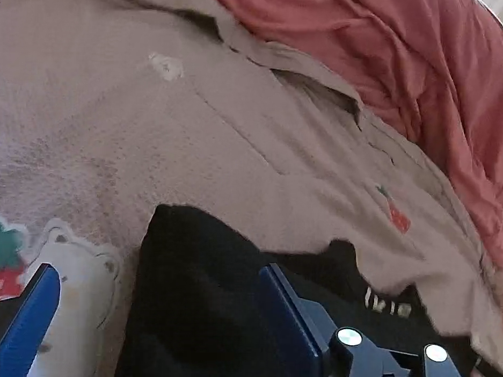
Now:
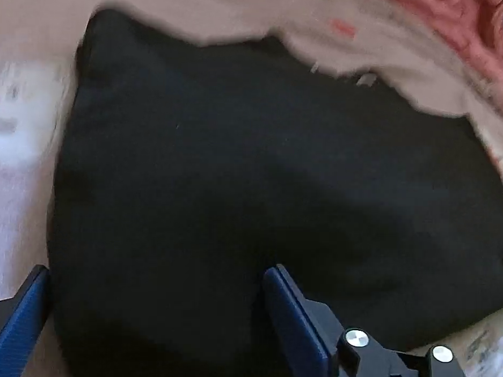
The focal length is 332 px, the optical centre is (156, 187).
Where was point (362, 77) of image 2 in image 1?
[400, 306]
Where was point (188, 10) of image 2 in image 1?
[271, 177]
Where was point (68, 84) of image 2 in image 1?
[122, 289]
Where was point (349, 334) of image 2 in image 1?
on the gripper
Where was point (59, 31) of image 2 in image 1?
[125, 179]
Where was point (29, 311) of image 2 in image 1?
on the gripper
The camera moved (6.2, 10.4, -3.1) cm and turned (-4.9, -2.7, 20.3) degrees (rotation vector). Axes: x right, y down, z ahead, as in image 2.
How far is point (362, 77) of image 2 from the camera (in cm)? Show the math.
Same point in image 1: (400, 306)
Lens distortion: too large to triangulate
Depth by eye: about 25.8 cm
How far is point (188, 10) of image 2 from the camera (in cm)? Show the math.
Same point in image 1: (271, 177)
Lens distortion: too large to triangulate
Depth by eye: about 27.9 cm
